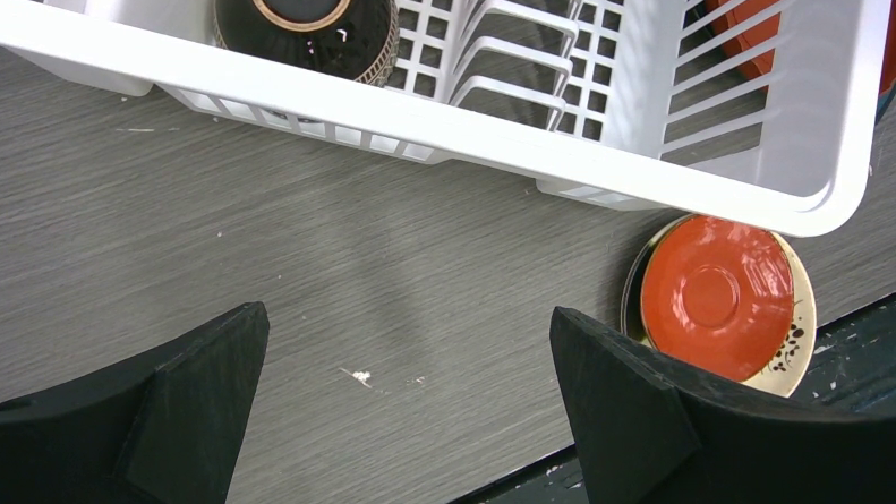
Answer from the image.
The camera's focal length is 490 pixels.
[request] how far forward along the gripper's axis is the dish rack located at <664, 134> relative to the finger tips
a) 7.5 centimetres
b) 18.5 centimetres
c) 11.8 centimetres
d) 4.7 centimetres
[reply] b
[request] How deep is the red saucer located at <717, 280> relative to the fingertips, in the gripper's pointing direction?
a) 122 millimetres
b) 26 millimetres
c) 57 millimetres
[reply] a
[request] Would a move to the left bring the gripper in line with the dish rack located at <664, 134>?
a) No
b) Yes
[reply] a
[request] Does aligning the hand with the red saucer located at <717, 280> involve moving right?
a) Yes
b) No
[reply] a
